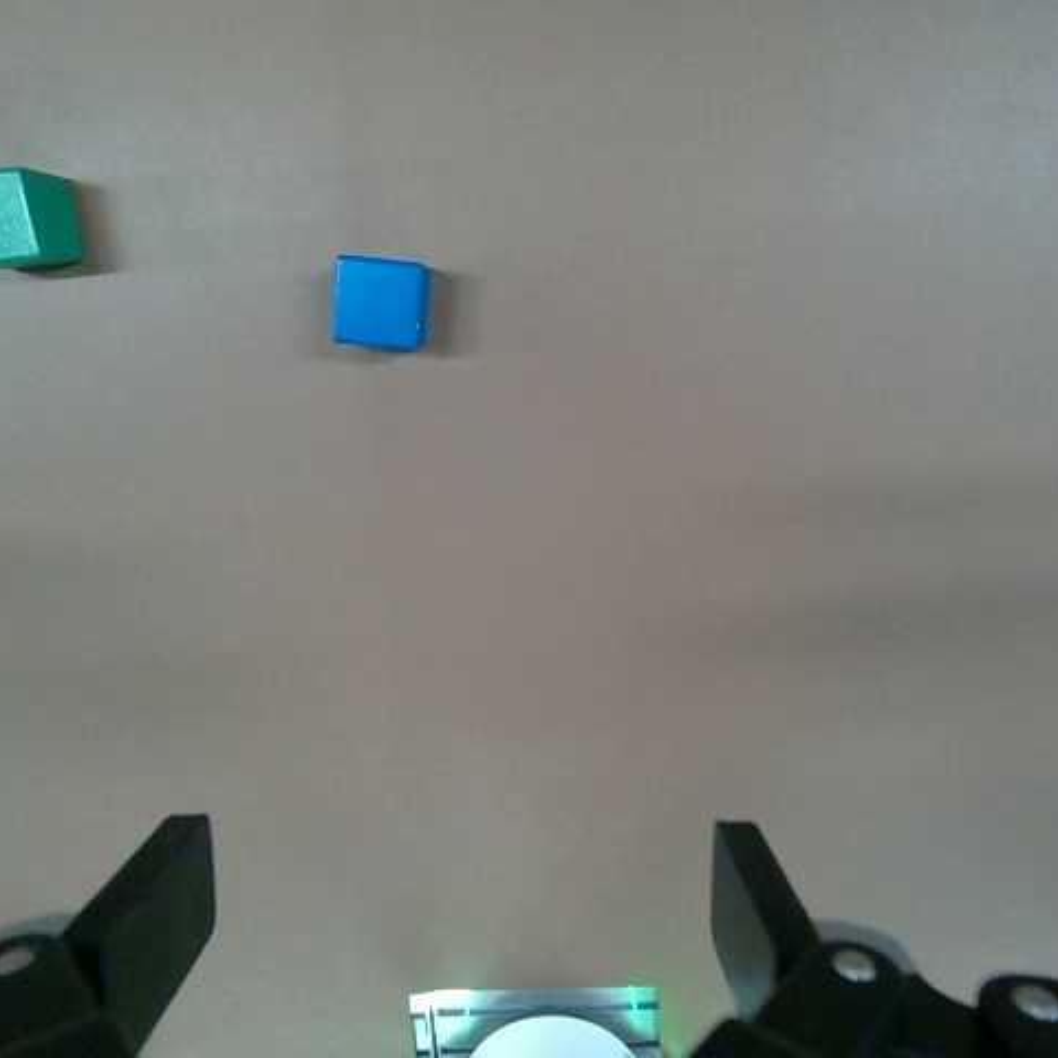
**Is the green cube near (12, 219) on the right-hand or left-hand side of the blue cube near (380, 303) in this picture?**
left

**Is the blue cube near (380, 303) too big across to fit between gripper fingers set to 11 cm?**
nope

